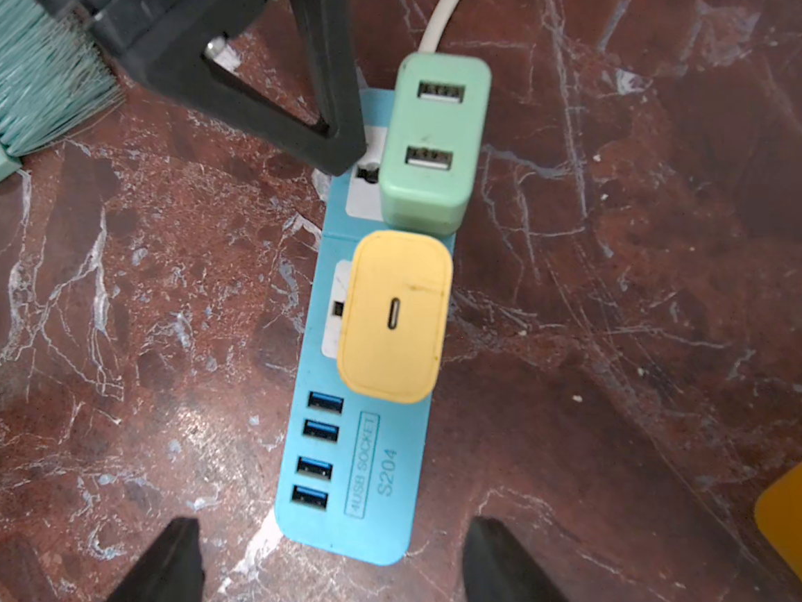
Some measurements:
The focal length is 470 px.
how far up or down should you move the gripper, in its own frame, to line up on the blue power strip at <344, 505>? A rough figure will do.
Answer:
down by 0.05 metres
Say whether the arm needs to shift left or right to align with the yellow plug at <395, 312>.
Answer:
right
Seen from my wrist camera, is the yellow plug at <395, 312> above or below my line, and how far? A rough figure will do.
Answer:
up by 0.02 metres
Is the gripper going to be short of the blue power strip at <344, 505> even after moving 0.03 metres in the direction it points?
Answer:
yep
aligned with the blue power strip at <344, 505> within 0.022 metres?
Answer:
nope
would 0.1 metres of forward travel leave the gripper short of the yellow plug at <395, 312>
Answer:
nope
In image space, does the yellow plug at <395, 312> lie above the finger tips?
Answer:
yep
